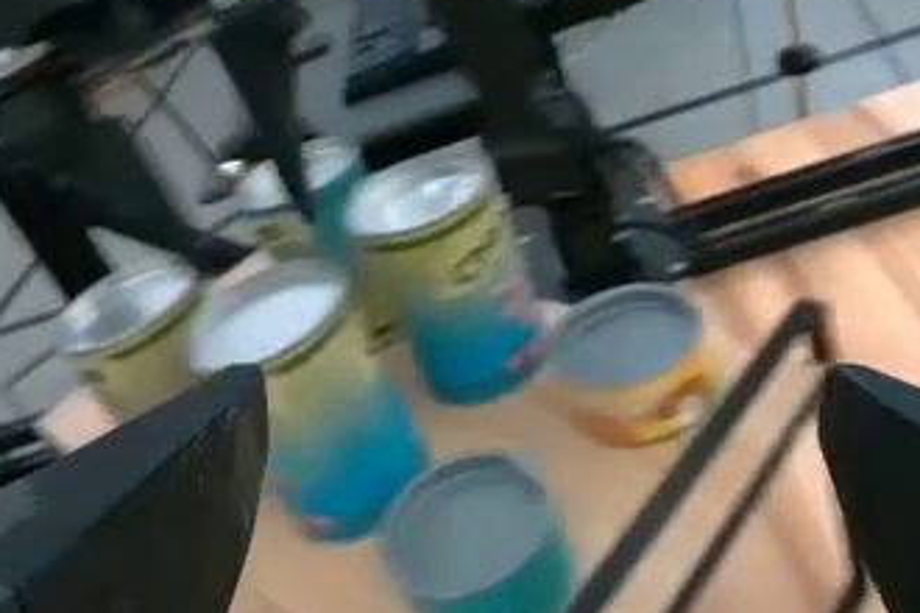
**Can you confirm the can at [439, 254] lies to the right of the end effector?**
No

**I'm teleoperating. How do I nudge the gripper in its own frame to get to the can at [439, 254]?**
Left 2.4 centimetres / down 8.2 centimetres / forward 25.7 centimetres

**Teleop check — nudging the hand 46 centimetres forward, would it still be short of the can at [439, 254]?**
No

